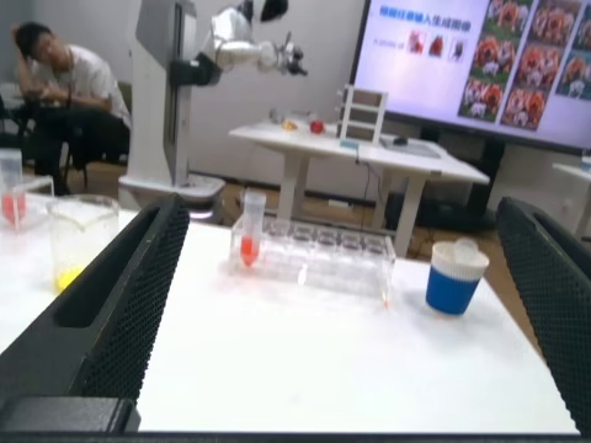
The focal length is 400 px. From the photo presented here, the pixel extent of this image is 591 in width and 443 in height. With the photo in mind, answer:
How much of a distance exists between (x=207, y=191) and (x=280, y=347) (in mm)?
2028

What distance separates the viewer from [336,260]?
602 mm

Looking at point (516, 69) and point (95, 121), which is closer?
point (95, 121)

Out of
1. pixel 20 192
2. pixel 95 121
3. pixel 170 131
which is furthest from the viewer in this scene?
pixel 95 121

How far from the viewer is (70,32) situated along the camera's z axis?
3.362 meters

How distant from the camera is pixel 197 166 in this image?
12.173 feet

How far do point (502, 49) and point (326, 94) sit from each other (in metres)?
1.329

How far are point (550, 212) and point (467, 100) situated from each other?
1.400 meters

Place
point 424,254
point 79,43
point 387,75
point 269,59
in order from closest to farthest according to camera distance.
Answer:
1. point 269,59
2. point 424,254
3. point 387,75
4. point 79,43

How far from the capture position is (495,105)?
2.939 m

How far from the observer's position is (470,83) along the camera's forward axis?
9.556 feet

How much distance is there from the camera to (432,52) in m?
2.882

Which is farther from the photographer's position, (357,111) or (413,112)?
(413,112)

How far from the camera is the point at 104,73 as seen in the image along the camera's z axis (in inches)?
102.06

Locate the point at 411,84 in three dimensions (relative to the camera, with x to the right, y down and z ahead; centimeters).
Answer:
(87.3, -102.6, 295.7)

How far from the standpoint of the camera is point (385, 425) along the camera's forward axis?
374 millimetres

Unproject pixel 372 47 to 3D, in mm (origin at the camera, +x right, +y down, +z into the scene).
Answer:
(566, -1274, 2906)

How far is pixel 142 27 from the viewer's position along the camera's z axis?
6.843ft

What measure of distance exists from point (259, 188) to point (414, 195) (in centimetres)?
199.9

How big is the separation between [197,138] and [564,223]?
11.069 feet

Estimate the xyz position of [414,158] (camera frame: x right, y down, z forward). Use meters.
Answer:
(0.591, -0.314, 1.961)

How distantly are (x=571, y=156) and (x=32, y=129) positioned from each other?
3.943 meters

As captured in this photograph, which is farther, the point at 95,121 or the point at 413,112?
the point at 413,112
